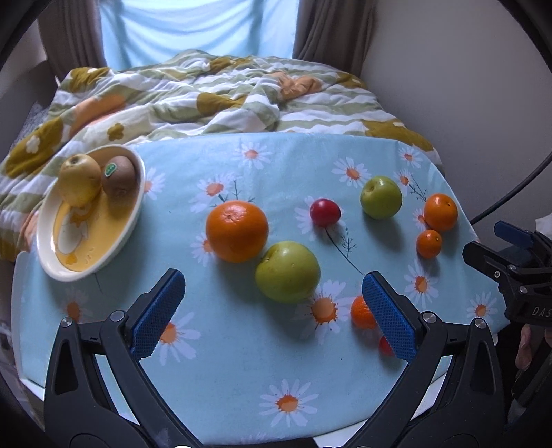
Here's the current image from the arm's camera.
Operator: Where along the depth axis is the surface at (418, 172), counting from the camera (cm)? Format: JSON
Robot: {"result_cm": 31.5}
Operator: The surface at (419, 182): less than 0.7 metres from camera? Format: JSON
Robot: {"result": true}
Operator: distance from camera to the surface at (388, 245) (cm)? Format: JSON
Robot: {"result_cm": 23.3}
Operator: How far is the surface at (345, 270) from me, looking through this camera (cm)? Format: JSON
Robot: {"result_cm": 21.2}
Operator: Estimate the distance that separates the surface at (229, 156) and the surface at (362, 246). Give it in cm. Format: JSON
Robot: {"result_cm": 20.7}
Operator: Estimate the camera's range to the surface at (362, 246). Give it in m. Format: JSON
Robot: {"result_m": 0.229}
